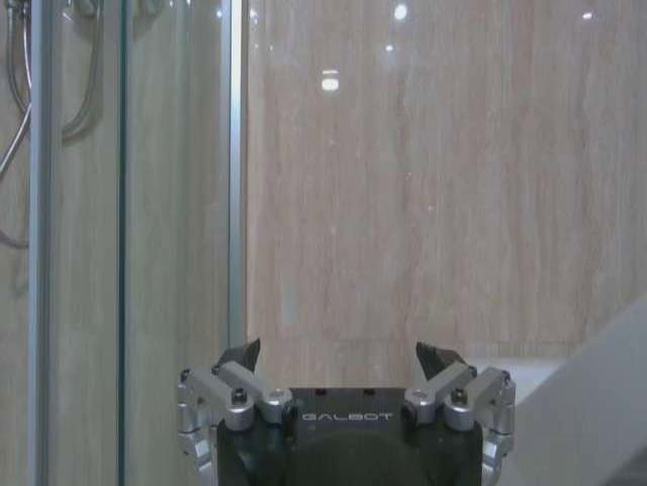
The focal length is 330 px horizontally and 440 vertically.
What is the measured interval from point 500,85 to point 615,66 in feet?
0.815

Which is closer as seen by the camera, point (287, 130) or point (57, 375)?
point (57, 375)

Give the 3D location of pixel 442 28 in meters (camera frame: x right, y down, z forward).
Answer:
(0.251, -0.374, 0.726)

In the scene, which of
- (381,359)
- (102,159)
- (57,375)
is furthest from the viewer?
(381,359)

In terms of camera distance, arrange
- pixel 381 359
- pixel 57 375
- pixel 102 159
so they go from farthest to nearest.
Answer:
pixel 381 359 > pixel 102 159 > pixel 57 375

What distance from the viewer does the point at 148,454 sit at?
0.379 meters

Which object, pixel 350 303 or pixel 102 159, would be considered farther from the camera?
pixel 350 303

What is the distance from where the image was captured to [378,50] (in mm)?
727

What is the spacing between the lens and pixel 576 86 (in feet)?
2.356

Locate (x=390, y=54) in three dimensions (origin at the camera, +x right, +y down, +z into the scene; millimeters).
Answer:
(137, -331, 726)

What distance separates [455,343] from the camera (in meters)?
0.704

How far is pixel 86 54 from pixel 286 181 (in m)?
0.440

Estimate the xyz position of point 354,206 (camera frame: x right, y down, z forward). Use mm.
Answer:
(55, -76, 715)

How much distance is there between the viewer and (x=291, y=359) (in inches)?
27.67

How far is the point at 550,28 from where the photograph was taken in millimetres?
723

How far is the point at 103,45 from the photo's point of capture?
0.313 metres

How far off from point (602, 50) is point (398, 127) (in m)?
0.463

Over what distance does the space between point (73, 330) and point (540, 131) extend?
84.5 cm

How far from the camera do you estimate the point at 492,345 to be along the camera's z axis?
2.307 feet

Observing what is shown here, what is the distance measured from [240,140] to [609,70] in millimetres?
808

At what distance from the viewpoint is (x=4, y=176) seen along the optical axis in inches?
24.57

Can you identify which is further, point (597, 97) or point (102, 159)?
point (597, 97)

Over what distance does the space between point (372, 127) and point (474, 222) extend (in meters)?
0.270
